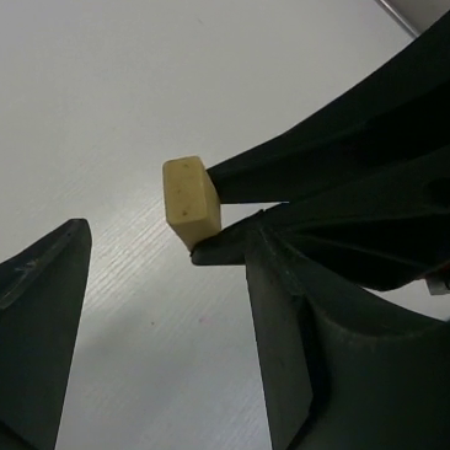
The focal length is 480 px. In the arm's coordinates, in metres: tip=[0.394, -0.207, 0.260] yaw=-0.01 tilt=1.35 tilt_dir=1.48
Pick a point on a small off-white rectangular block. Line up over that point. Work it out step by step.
Small off-white rectangular block: pixel (193, 209)
Going straight down, the gripper lands at: (63, 335)
Error right in the image ≈ 0.007 m
Error up in the image ≈ 0.006 m
Image right, in the arm's axes = (cos(yaw), sin(yaw)) = (cos(-0.01), sin(-0.01)) = (1.000, -0.010)
Image up, in the arm's axes = (-sin(yaw), cos(yaw)) = (0.010, 1.000)
Move = error right × image right + error up × image up = 0.007 × (1.000, -0.010) + 0.006 × (0.010, 1.000) = (0.007, 0.006) m
New position = tip + move = (0.394, -0.207) + (0.007, 0.006) = (0.401, -0.201) m
Distance to move = √(0.007² + 0.006²) = 0.009 m
Already lined up (within 0.02 m)? 0.009 < 0.02, so yes
